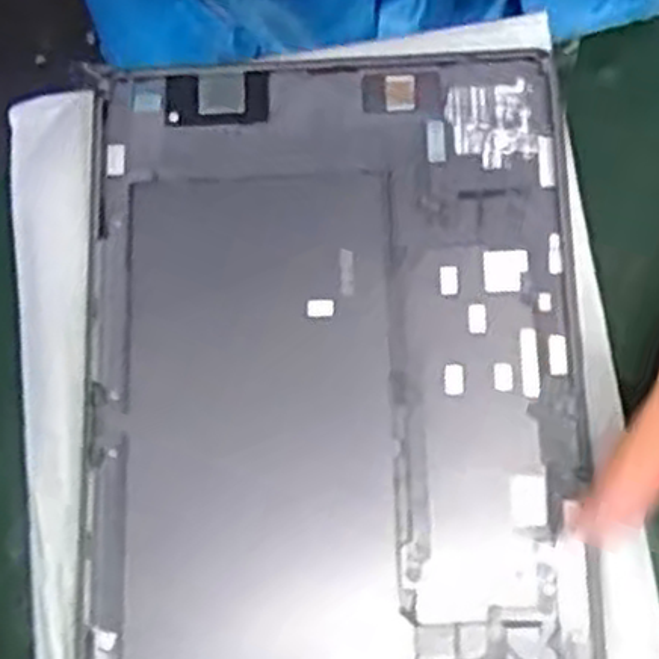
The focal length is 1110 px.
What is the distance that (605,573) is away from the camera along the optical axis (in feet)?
1.176

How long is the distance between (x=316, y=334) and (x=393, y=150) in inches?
2.84

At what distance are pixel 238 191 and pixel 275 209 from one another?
1.5 cm

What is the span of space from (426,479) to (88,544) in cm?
11.3

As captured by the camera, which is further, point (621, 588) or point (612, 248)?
point (612, 248)

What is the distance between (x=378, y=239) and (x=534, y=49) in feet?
0.297

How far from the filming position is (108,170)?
15.72 inches

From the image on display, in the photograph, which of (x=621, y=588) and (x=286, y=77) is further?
(x=286, y=77)

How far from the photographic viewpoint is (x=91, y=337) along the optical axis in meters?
0.386

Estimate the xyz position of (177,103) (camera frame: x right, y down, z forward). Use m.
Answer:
(-0.055, -0.082, 0.401)

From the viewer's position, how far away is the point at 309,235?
39.2 centimetres

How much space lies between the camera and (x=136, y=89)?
0.401 metres

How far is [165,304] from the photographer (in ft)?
1.281

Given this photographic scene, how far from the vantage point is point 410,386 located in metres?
0.377

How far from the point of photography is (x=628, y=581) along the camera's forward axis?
0.358 metres

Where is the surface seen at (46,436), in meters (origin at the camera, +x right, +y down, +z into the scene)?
(-0.095, 0.035, 0.382)

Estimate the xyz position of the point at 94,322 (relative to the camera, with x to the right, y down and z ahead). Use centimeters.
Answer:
(-8.0, -0.3, 38.7)

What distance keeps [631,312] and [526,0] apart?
7.02 inches

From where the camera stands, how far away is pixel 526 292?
0.378 m

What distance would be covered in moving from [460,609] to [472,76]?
185mm
